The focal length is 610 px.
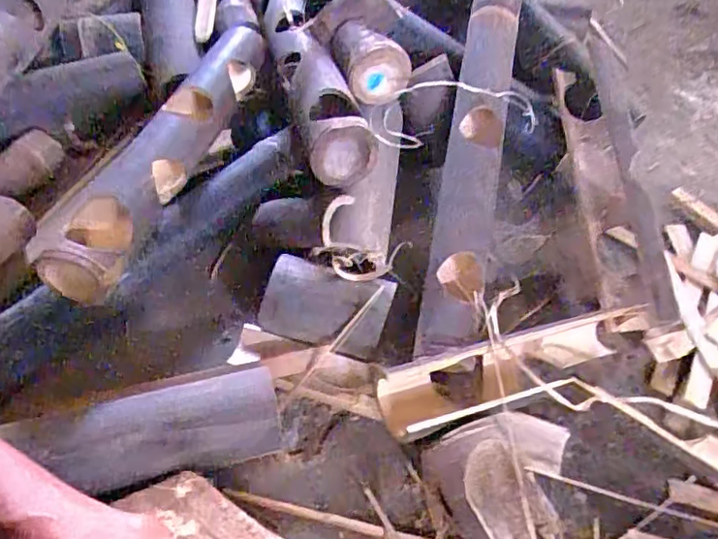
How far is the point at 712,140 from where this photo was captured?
2.934 ft

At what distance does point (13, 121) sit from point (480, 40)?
60.7 centimetres

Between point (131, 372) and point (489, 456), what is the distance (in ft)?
1.22

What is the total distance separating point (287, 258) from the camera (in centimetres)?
63.7

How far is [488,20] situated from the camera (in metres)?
0.78

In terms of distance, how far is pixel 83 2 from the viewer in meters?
0.94

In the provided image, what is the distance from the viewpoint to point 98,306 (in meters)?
0.60

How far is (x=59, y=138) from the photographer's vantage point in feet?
2.58

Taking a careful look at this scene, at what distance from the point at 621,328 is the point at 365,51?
0.43 m

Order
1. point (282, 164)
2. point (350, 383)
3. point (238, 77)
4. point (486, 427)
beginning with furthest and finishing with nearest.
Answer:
point (238, 77)
point (282, 164)
point (350, 383)
point (486, 427)

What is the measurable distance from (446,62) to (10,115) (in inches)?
22.08

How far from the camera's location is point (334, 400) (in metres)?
0.62

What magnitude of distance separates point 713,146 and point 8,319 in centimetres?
92.6

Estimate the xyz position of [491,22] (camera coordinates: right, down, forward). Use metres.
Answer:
(0.170, -0.317, 0.786)

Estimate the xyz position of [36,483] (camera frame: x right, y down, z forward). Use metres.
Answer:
(-0.162, 0.108, 0.302)

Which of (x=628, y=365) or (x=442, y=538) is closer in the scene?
(x=442, y=538)

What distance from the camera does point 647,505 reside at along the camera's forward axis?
1.936ft

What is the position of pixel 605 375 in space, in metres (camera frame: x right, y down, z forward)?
(0.263, 0.113, 0.669)

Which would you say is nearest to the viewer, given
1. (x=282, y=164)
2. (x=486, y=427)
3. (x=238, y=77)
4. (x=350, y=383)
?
(x=486, y=427)

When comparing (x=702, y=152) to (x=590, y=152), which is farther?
(x=702, y=152)

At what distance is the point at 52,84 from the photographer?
76.9 cm

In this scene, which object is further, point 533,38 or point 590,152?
point 533,38

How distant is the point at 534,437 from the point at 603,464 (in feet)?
0.26
